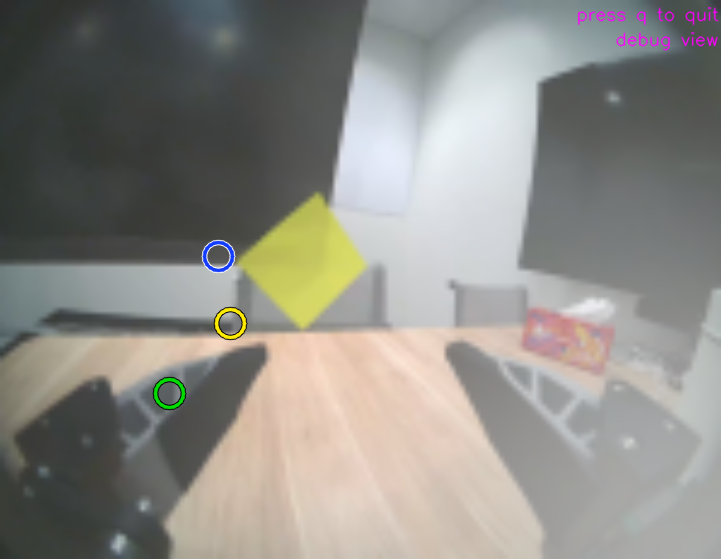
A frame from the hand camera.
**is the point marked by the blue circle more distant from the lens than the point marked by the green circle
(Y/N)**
Y.

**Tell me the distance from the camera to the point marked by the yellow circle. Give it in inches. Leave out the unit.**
92.6

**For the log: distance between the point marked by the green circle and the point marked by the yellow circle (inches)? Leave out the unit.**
100.5

